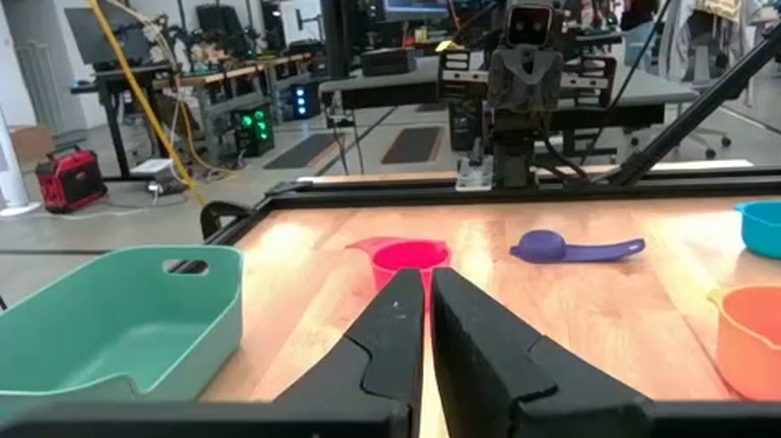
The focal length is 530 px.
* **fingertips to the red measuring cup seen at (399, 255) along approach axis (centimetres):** 37.3
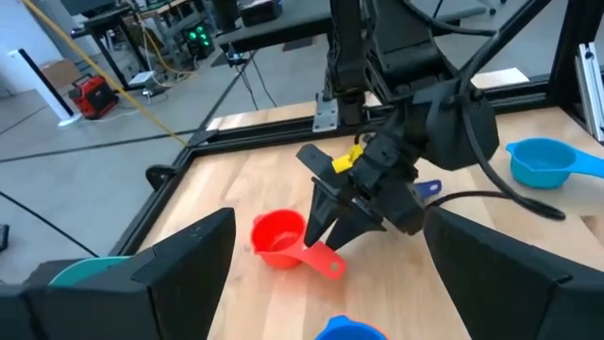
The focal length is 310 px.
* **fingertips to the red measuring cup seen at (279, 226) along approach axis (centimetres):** 28.1
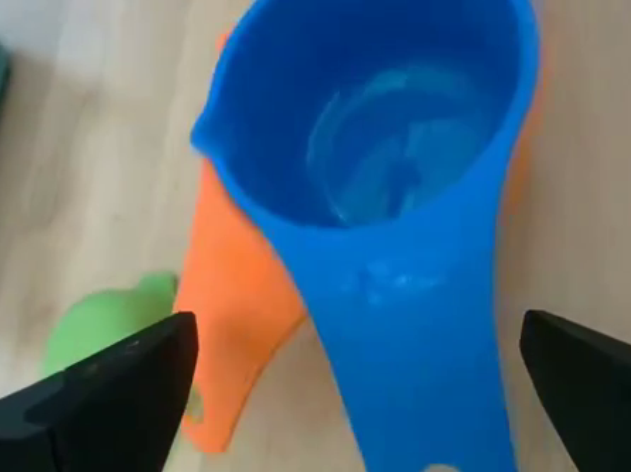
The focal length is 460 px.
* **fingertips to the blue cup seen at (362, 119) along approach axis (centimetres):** 5.3
